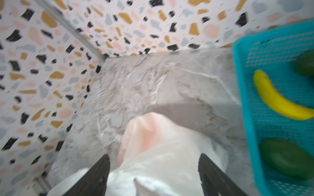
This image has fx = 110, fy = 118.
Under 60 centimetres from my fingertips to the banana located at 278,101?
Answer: Yep
